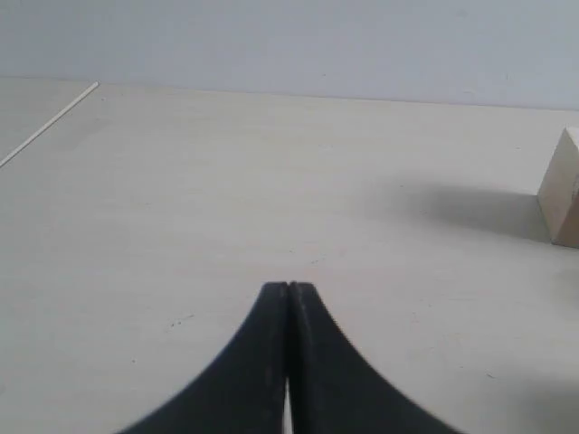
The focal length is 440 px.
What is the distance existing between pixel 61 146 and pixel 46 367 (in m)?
0.311

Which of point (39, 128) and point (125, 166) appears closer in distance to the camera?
point (125, 166)

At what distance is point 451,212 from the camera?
436 millimetres

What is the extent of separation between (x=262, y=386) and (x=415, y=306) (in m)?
0.291

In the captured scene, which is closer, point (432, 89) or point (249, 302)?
point (249, 302)

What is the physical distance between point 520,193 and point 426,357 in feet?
0.801

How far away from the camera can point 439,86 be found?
2.081 feet

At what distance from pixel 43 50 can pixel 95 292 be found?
1.540ft

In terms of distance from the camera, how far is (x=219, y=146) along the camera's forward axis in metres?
0.535

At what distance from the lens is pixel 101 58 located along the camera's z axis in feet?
2.150

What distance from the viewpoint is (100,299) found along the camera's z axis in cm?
34.0

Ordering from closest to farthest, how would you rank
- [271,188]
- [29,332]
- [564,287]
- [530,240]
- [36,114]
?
[29,332] → [564,287] → [530,240] → [271,188] → [36,114]

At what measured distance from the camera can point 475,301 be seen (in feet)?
1.125

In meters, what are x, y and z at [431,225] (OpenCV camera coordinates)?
(0.135, 0.027, 0.419)

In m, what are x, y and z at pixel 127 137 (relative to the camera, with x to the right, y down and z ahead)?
(-0.197, -0.073, 0.550)

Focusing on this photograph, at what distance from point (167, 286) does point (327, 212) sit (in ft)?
0.541

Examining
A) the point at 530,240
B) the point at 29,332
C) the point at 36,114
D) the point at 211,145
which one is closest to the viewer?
the point at 29,332

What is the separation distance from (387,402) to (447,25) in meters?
0.606

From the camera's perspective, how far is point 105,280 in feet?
1.170

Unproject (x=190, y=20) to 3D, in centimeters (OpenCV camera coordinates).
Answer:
(-13.1, -23.9, 60.6)

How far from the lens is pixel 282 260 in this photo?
1.234ft

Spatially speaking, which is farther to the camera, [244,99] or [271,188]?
[244,99]

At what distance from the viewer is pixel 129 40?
24.91 inches
